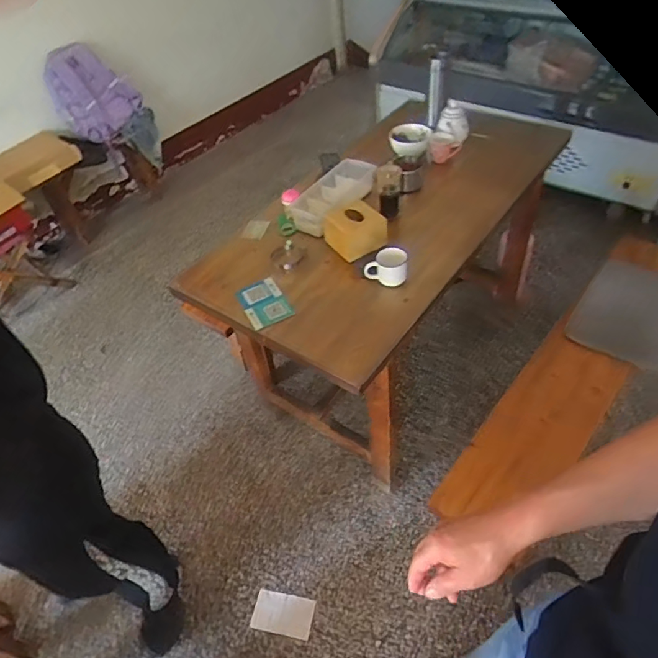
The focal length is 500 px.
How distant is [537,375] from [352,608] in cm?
81.0

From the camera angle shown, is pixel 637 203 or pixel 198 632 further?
pixel 637 203

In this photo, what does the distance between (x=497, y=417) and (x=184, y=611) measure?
1.027 m

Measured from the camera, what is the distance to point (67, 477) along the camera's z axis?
2.926ft

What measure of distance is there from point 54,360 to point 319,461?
47.98 inches

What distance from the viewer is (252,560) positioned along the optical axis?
1.495 meters

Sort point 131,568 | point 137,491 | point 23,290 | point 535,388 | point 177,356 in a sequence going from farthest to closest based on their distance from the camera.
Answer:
point 23,290, point 177,356, point 137,491, point 535,388, point 131,568

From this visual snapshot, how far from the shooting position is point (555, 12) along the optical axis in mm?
2168

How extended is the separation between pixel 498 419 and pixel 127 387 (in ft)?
4.675

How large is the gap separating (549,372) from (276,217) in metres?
0.834

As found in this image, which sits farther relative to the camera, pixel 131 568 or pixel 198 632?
pixel 198 632

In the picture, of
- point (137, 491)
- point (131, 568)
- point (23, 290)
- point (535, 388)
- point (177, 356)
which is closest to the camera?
point (131, 568)

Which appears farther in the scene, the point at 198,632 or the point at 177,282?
the point at 198,632

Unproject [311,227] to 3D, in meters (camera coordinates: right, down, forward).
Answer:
(-0.045, -0.267, 1.316)

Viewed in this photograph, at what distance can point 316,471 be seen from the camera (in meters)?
1.654

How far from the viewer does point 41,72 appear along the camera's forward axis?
2307 millimetres

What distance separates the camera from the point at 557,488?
0.500 meters

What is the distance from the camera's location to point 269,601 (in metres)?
1.404

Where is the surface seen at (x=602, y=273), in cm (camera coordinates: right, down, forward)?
(81.9, -16.6, 149.7)

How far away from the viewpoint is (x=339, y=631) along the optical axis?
1340mm

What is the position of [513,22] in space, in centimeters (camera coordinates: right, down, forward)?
(75.9, -125.9, 205.2)

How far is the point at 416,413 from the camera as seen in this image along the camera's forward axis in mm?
1801

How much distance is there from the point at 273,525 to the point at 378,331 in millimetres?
813
